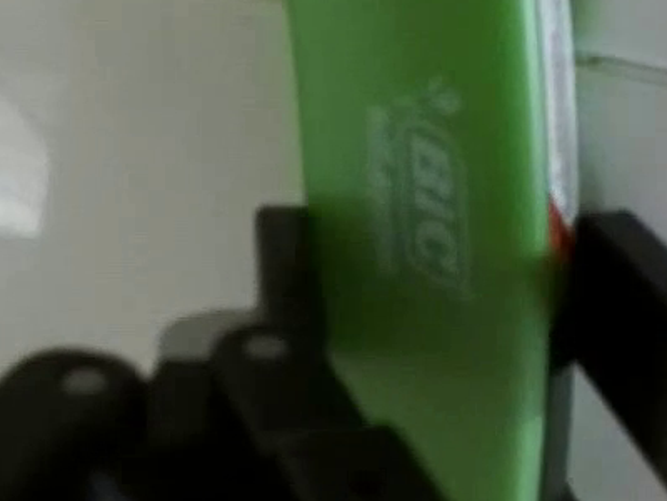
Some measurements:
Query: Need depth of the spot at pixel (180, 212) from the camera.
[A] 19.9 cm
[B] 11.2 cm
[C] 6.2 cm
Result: A
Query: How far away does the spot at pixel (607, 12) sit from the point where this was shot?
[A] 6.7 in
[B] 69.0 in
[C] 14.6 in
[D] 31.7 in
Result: A
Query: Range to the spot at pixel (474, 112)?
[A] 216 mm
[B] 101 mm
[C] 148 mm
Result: C
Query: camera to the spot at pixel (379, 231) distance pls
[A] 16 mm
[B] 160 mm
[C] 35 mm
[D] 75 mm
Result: B
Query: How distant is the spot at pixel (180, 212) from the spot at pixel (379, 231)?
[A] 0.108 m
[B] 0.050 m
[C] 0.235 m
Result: B
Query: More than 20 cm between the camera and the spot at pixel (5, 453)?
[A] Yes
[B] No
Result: B
